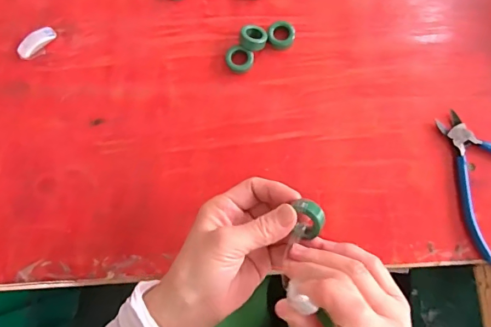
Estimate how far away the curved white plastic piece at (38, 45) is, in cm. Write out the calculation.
Edge pixels: (18, 56), (52, 28)
Actual size ≈ 5.0 cm
Size in pixels = sqrt((52 - 18)^2 + (56 - 28)^2) = 44 px
Focal length ≈ 430 px
Distance from the camera = focal length * actual size / size in pixels = 430 * 5.0 / 44 = 48.9 cm
